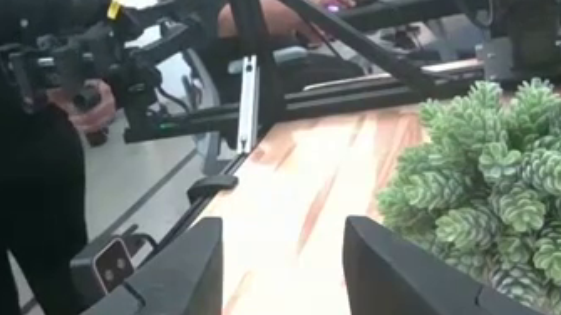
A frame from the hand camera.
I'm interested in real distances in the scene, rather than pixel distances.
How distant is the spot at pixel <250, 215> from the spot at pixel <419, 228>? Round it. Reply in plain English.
The spot at pixel <250, 215> lies at a distance from the spot at pixel <419, 228> of about 0.37 m.
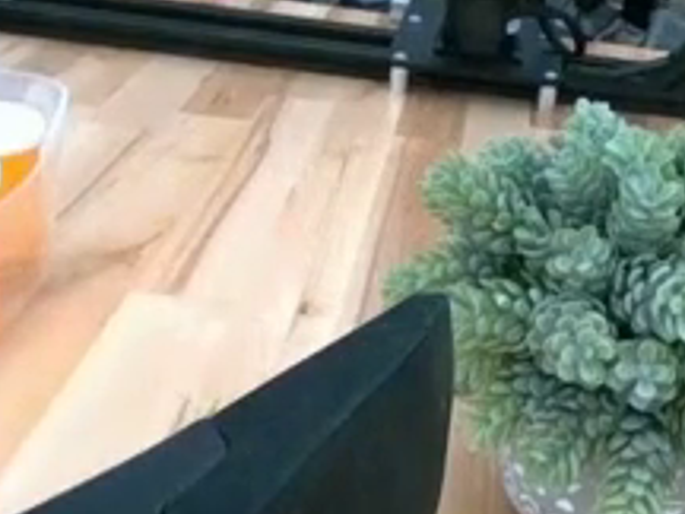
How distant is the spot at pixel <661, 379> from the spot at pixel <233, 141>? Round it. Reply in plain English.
The spot at pixel <661, 379> lies at a distance from the spot at pixel <233, 141> of about 0.41 m.
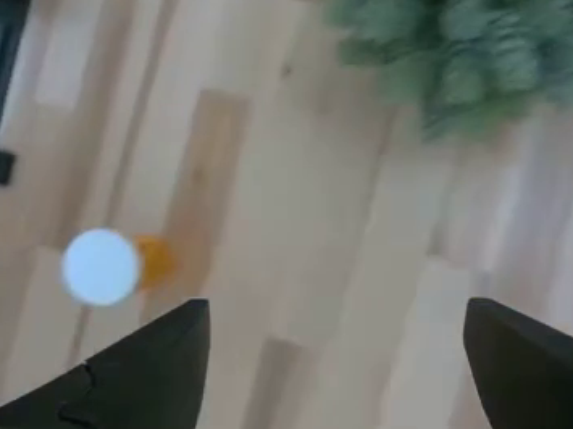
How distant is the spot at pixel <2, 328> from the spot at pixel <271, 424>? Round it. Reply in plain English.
The spot at pixel <2, 328> lies at a distance from the spot at pixel <271, 424> of about 0.21 m.
